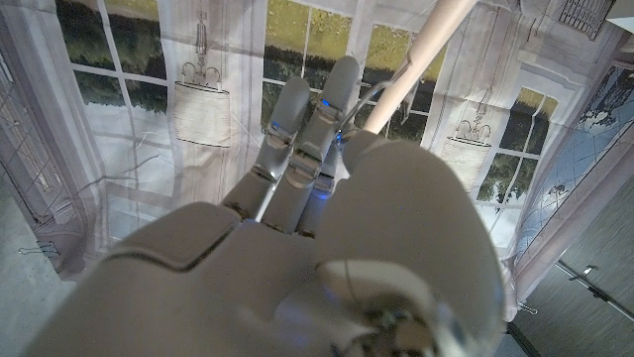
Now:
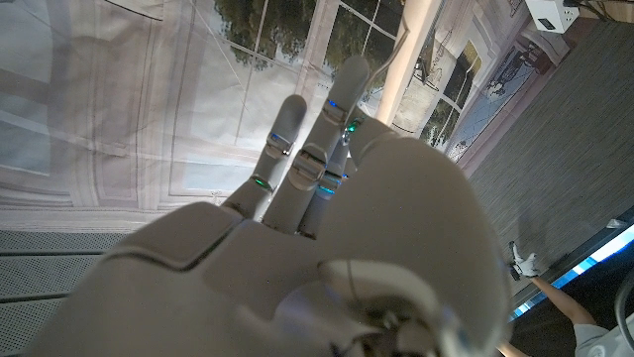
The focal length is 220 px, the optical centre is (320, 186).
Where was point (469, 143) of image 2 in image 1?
[570, 187]
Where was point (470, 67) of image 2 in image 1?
[536, 111]
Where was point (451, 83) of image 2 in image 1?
[508, 135]
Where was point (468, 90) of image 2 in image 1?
[543, 133]
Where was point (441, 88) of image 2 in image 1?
[494, 143]
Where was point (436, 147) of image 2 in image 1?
[507, 202]
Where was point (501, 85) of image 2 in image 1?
[607, 113]
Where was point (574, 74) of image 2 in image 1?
out of view
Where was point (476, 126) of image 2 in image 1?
[578, 166]
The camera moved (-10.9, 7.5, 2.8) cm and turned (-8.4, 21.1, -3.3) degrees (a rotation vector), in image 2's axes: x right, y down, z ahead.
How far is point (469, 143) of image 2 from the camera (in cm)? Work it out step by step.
Match in image 1: (570, 187)
Lens distortion: small
With the camera's turn undone = (570, 187) rotated by (8.4, -21.1, 3.3) degrees = (436, 167)
Shift in x = 436 - 469 = -33 px
Pixels from centre = 436 - 320 = 116 px
Depth = (focal length × move right - pixels from centre × move ahead) / shift = (220 × (-10.9) - 116 × 2.8) / (-33) = (-2398 - 324.8) / (-33) = -2722.8 / (-33) = 82.5 cm
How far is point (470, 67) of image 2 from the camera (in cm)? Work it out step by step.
Match in image 1: (536, 111)
Lens distortion: small, but non-square pixels can throw off triangulation
Depth by eye ≈ 59.7 cm
